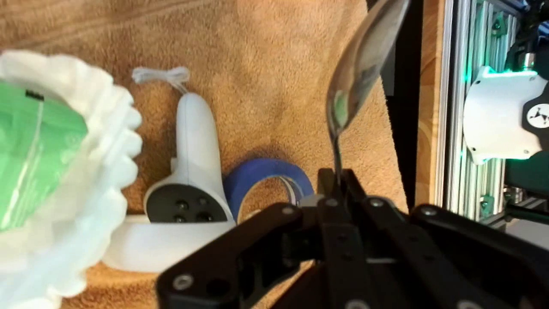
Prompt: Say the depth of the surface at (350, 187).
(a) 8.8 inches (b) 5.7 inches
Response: (b) 5.7 inches

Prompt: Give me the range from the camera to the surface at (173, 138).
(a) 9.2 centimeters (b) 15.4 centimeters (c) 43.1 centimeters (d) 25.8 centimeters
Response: (d) 25.8 centimeters

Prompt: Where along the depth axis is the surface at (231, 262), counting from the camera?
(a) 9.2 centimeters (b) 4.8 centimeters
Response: (a) 9.2 centimeters

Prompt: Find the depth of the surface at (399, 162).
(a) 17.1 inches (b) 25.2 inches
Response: (b) 25.2 inches

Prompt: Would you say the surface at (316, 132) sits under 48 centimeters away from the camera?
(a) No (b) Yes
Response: (b) Yes

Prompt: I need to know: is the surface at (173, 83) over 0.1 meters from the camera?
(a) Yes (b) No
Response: (a) Yes

